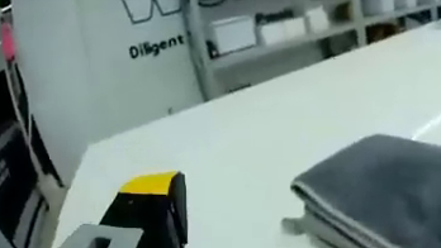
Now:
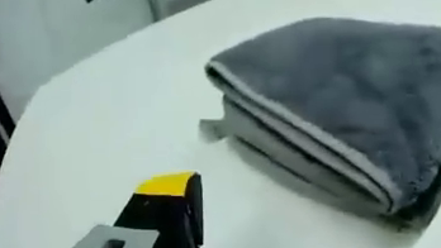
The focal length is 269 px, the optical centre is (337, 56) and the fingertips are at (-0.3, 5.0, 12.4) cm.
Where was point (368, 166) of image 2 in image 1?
out of view
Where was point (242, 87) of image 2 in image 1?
[322, 203]
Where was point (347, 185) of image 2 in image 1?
out of view
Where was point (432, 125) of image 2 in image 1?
out of view
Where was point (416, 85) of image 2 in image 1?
out of view
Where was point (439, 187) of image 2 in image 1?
out of view
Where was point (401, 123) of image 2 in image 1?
[438, 236]
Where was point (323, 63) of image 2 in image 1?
[386, 187]
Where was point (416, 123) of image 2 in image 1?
out of view
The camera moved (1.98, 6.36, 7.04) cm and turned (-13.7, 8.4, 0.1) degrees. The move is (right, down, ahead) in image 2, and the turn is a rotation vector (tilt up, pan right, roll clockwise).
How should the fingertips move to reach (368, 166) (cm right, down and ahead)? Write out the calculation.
Same point in image 1: out of view, so can't triangulate
Estimated depth ≈ 12.4 cm
Right of the camera ≈ 1.5 cm
Down from the camera ≈ 5.4 cm
From the fingertips = (right, down, depth) - fingertips = (1.5, 5.4, 12.4) - (-0.3, 5.0, 12.4) = (1.8, 0.4, 0.0) cm
Between the fingers? yes
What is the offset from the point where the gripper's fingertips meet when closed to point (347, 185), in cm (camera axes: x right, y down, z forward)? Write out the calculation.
Same point in image 1: out of view, so can't triangulate
Estimated depth ≈ 13.9 cm
Right of the camera ≈ 0.6 cm
Down from the camera ≈ 7.2 cm
From the fingertips = (right, down, depth) - fingertips = (0.6, 7.2, 13.9) - (-0.3, 5.0, 12.4) = (0.9, 2.2, 1.5) cm
Between the fingers? no
